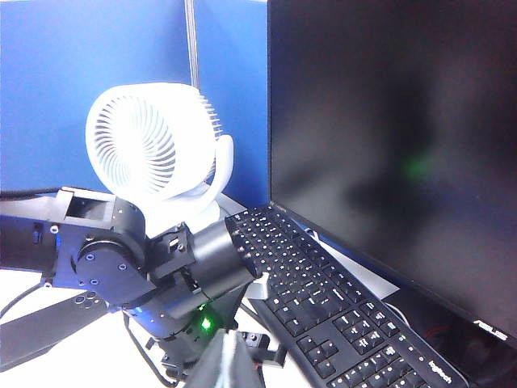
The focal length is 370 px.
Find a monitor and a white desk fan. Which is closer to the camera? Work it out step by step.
Monitor: at (393, 93), depth ~ 33.7 cm
White desk fan: at (155, 141), depth ~ 58.9 cm
Comparison: 33.7 < 58.9
Closer: monitor
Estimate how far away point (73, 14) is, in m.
0.596
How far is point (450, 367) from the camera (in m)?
0.425
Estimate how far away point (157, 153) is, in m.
0.594
